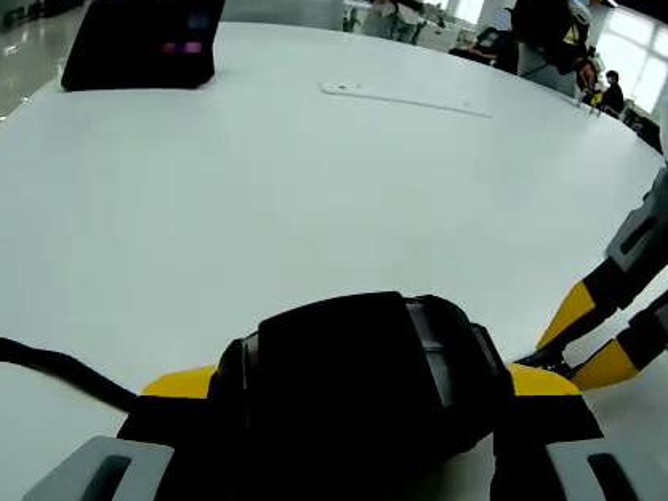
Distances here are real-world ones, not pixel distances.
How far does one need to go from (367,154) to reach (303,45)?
1.635 feet

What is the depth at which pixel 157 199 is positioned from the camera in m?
0.219

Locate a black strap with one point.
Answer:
(26, 360)

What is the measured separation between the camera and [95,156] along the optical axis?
9.45 inches

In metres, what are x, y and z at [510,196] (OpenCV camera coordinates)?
(0.181, -0.054, 0.312)

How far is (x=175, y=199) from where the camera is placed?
222 millimetres

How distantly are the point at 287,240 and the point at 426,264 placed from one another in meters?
0.093

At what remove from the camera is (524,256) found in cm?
24.4

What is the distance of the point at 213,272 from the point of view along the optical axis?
0.185 meters

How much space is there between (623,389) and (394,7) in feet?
10.383

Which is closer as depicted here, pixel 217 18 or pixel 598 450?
pixel 598 450

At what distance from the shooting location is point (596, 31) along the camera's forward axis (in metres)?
3.876

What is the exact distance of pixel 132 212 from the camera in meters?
0.204

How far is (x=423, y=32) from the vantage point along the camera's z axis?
2.862 m

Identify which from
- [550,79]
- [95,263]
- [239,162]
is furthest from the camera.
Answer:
[550,79]

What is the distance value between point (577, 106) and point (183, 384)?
1.528m

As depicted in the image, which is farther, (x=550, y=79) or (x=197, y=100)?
(x=550, y=79)

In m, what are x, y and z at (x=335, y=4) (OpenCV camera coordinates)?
(-0.018, -0.815, 0.914)
